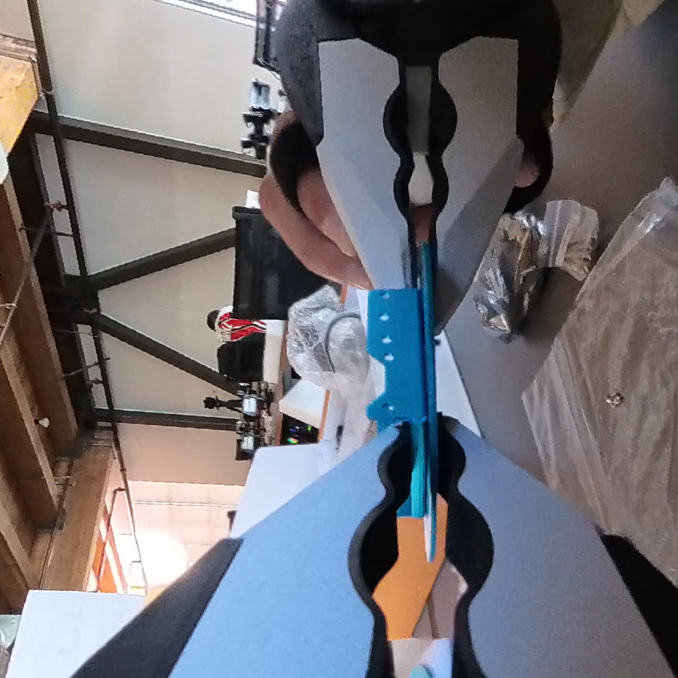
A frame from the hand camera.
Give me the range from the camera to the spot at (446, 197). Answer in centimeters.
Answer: 17.6
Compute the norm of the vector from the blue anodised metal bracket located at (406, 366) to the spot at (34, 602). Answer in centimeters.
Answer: 137.8
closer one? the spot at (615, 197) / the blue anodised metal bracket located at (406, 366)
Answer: blue anodised metal bracket located at (406, 366)
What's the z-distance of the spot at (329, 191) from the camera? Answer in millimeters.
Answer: 209
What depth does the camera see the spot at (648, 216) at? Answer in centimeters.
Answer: 29.9
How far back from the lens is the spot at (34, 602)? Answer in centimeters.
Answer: 122.6
